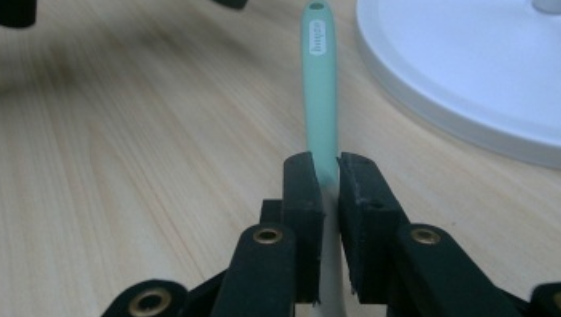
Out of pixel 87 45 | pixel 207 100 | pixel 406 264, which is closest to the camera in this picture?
pixel 406 264

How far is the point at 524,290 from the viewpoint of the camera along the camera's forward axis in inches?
4.28

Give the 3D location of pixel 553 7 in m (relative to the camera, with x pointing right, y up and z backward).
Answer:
(0.141, 0.078, -0.173)

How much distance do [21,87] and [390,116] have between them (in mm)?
212

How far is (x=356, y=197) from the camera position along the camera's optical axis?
0.07 metres

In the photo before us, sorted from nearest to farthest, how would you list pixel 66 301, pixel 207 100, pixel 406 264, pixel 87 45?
pixel 406 264
pixel 66 301
pixel 207 100
pixel 87 45

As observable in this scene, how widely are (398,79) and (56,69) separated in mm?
202

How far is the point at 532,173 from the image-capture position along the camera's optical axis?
134mm

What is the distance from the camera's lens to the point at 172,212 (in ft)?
0.48

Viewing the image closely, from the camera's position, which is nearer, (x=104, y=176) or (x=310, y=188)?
(x=310, y=188)

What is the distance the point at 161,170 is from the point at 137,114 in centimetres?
4.3

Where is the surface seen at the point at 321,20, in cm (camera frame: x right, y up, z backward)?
(1.8, 5.9, -14.8)

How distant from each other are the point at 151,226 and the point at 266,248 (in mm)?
93

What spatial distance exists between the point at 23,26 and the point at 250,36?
123 millimetres

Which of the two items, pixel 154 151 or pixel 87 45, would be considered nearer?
pixel 154 151

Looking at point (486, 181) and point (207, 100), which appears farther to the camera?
point (207, 100)

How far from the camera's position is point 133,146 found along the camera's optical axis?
171 millimetres

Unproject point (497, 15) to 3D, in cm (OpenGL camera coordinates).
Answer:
(11.7, 7.7, -18.2)

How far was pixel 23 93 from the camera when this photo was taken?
208 mm

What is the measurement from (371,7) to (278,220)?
163 mm

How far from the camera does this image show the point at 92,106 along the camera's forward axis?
193 millimetres

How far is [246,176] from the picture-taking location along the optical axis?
0.15 metres

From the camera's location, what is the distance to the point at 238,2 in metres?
0.14
